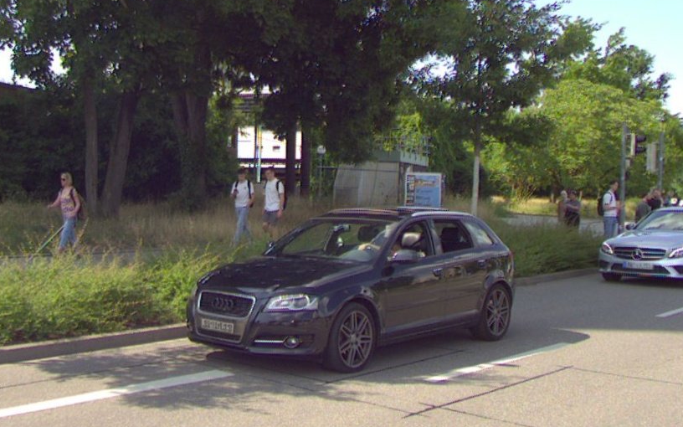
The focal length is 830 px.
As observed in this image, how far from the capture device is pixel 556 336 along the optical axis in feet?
32.3

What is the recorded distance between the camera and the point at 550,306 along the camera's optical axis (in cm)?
1256

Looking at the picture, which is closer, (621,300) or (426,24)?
(621,300)

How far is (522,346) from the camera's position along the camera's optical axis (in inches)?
356

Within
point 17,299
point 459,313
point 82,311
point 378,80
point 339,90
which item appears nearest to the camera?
point 17,299

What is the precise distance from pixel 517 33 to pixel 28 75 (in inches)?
435

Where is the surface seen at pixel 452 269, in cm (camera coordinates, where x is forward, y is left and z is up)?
(867, -107, -53)

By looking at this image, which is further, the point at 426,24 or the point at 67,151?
the point at 67,151

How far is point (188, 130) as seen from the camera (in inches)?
1042

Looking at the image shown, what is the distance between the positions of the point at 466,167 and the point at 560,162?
9.31m

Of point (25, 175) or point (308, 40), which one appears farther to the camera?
point (25, 175)

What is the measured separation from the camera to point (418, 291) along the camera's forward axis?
8283 millimetres

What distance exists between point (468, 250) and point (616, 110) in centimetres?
4470

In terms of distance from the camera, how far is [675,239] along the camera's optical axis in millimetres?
16278

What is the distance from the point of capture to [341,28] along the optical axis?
21.0m

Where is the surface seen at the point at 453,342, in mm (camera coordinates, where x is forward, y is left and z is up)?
(9181, -1142, -1318)

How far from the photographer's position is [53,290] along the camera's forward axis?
860 cm

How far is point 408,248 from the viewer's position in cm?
895

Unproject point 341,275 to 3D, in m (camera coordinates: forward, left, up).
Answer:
(7.51, 0.02, -0.53)

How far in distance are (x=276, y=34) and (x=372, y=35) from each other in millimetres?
4120

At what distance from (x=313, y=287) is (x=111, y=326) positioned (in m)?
2.50

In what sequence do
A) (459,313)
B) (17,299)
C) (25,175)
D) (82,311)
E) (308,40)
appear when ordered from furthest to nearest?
(25,175), (308,40), (459,313), (82,311), (17,299)

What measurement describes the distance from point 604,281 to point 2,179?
60.3 ft
